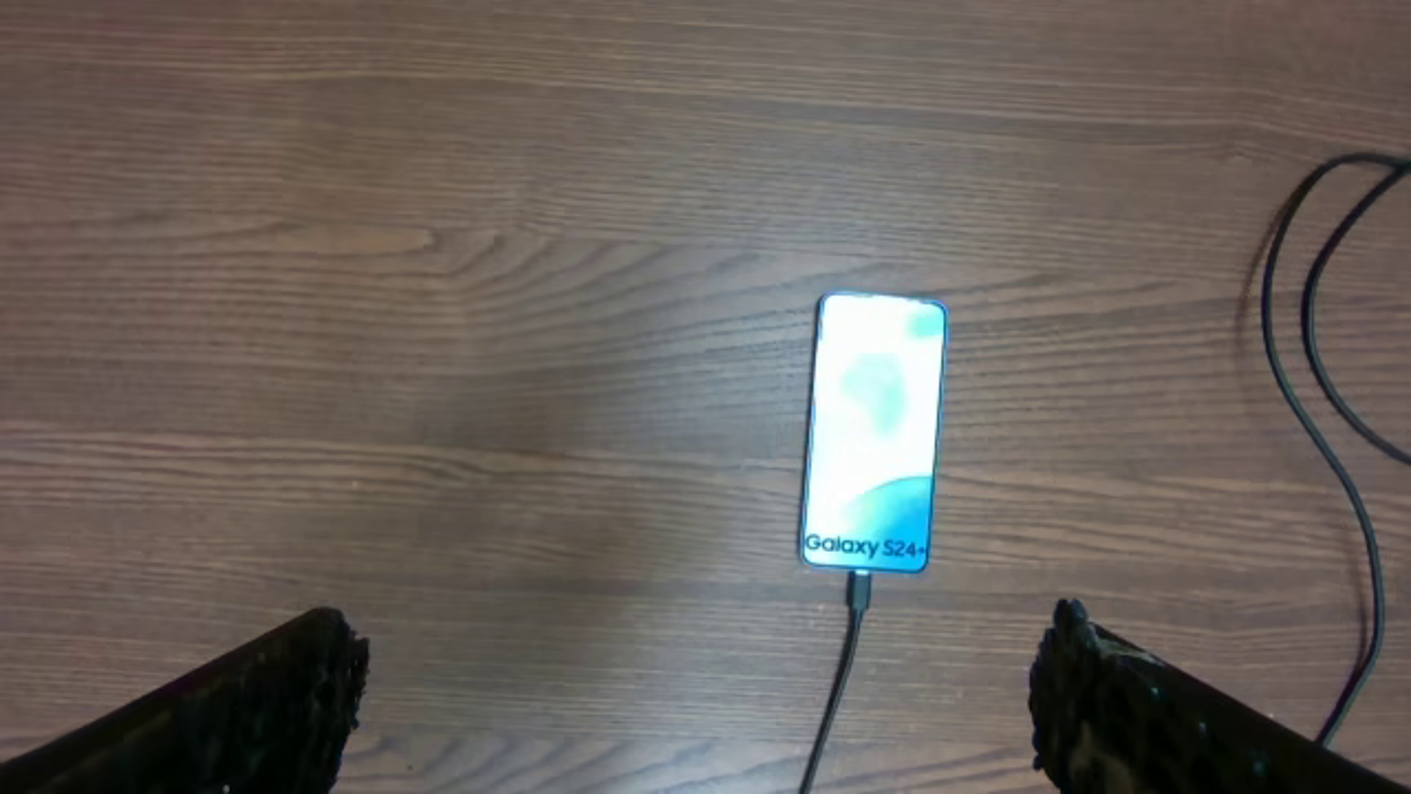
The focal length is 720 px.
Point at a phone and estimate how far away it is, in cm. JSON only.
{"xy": [878, 349], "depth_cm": 41.3}
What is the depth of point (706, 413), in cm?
41.3
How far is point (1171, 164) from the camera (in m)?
0.44
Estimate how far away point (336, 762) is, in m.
0.09
